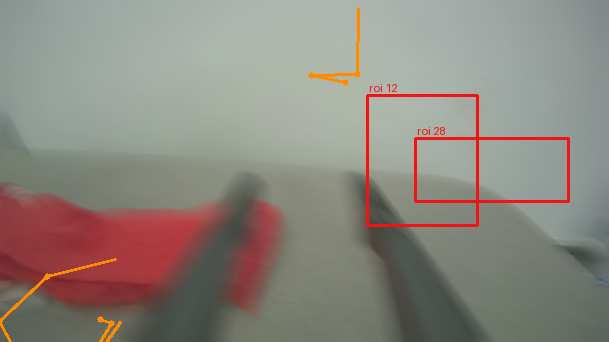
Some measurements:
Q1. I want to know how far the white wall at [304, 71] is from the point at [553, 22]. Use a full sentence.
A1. The point at [553, 22] lies at a distance from the white wall at [304, 71] of about 53.9 cm.

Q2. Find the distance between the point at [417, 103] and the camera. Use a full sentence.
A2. Seen from the camera, the point at [417, 103] lies at a depth of 54.9 cm.

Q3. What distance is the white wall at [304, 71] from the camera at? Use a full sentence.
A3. Measured from the camera, the white wall at [304, 71] is 53.8 cm away.

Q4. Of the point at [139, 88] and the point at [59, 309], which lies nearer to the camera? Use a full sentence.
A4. The nearer to the camera, of the point at [139, 88] and the point at [59, 309], is the point at [59, 309].

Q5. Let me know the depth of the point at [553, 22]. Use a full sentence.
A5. The distance between the lens and the point at [553, 22] is 45.2 cm.

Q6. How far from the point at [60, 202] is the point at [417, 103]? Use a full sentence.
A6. The real-world distance between the point at [417, 103] and the point at [60, 202] is approximately 64.2 cm.

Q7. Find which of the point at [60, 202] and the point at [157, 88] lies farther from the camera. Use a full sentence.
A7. Comparing the point at [60, 202] with the point at [157, 88], the object at greater depth is the point at [157, 88].

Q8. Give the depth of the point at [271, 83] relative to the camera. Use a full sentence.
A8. Seen from the camera, the point at [271, 83] lies at a depth of 55.5 cm.

